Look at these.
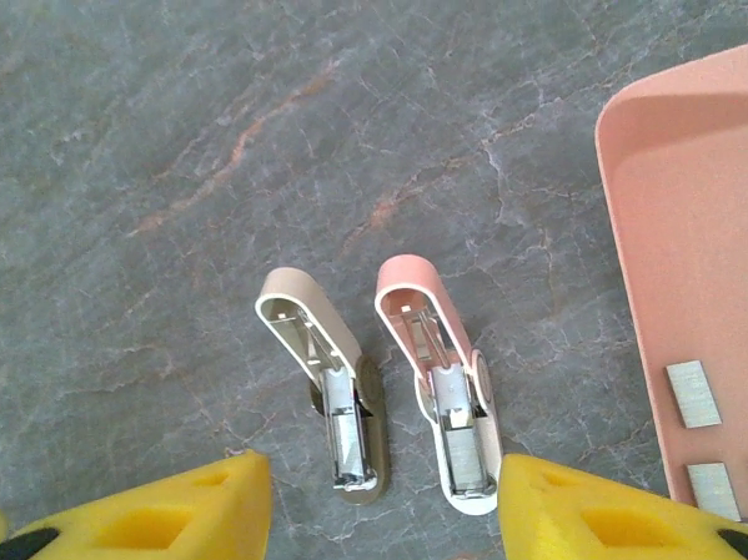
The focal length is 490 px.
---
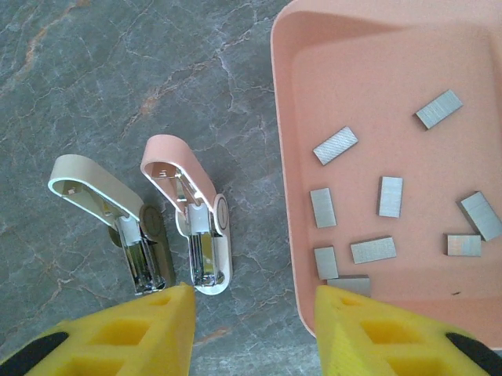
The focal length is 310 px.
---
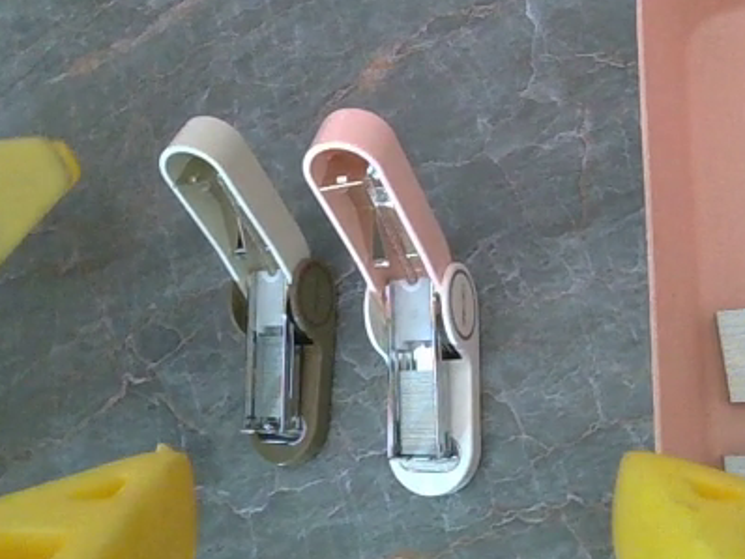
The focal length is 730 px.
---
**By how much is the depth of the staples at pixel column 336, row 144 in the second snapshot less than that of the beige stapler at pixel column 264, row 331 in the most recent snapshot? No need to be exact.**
5 centimetres

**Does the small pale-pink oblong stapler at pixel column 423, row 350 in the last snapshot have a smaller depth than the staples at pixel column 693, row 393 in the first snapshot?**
no

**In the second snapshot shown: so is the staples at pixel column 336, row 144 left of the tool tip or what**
no

